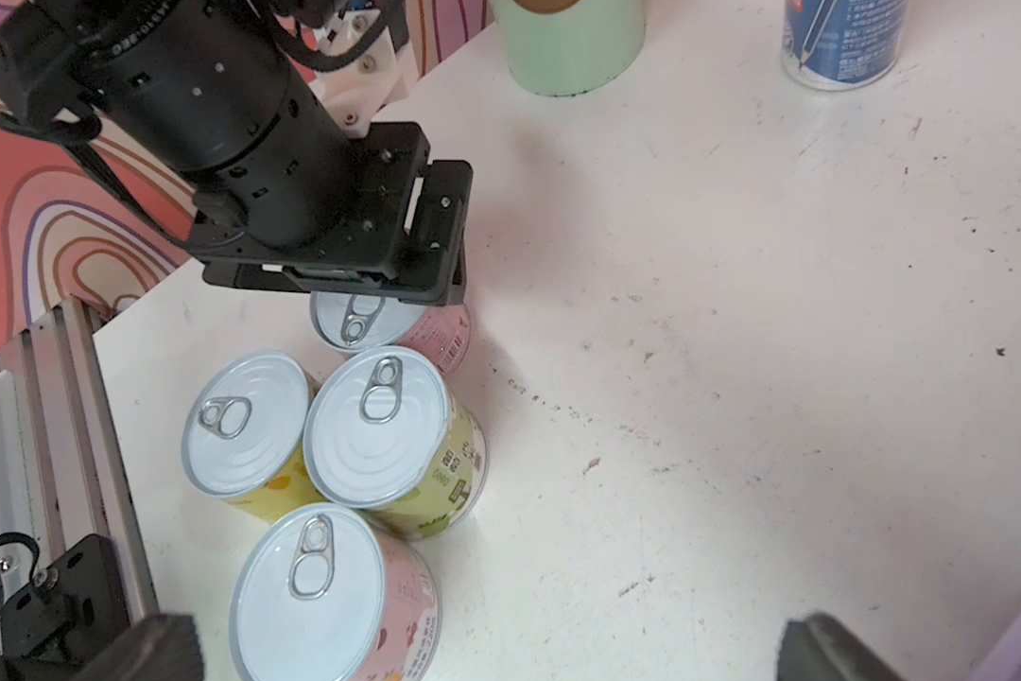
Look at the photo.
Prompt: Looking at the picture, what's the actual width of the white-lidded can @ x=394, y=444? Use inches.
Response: 2.8 inches

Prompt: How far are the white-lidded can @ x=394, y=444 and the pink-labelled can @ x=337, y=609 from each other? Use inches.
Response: 2.7 inches

